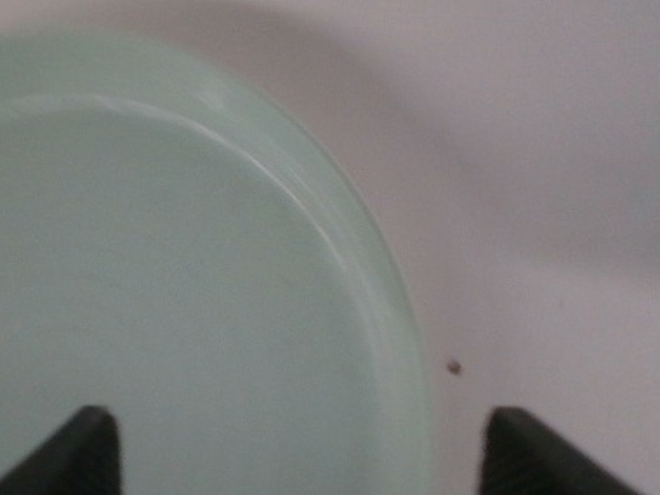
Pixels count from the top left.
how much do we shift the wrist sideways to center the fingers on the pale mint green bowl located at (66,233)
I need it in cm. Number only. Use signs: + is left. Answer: +5.5
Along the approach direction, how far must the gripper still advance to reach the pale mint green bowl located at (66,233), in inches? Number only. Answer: 3.6
